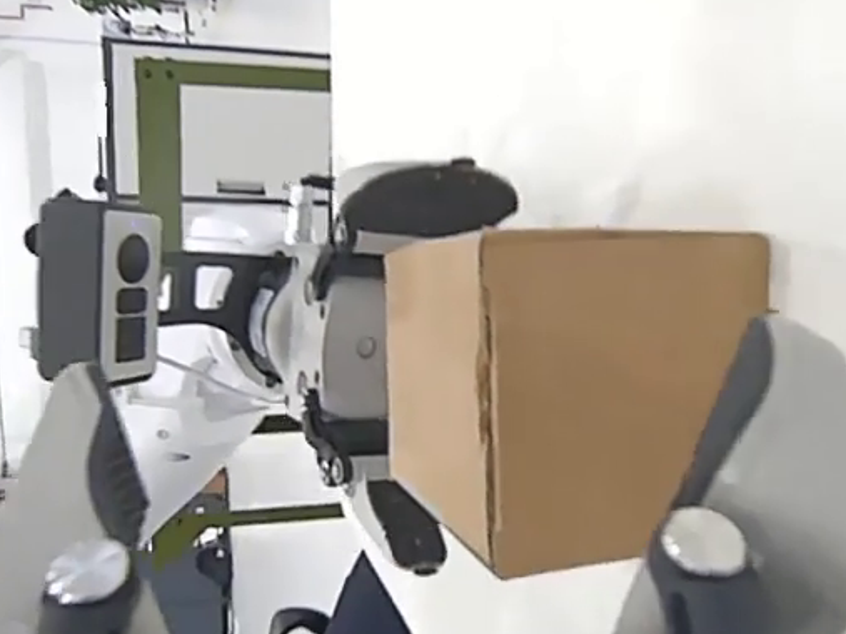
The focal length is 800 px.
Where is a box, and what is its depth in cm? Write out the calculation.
Position in the image: (553, 369)
Opposite edges: (578, 231), (578, 564)
Apparent size = 564 - 231 = 333 px
True size: about 8.3 cm
Depth = focal length * true size / apparent size = 800 * 8.3 / 333 = 19.9 cm
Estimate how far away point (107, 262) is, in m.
0.271
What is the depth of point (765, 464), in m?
0.085
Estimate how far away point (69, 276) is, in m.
0.274
